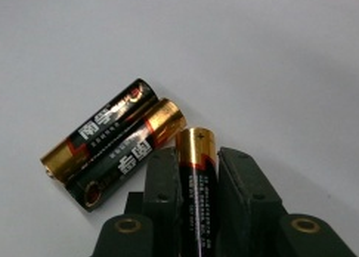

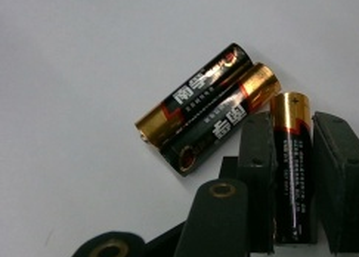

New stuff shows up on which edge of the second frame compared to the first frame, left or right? left
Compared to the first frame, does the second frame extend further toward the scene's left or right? left
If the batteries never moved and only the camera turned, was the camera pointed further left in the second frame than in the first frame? yes
